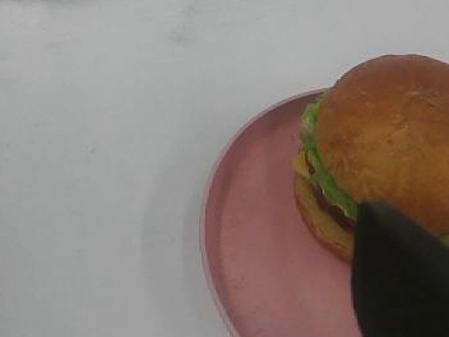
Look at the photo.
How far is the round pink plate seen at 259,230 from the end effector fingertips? Something like 0.279 metres.
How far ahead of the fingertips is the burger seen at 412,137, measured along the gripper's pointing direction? It's 0.174 metres.
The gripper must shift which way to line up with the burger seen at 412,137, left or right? My answer: right.
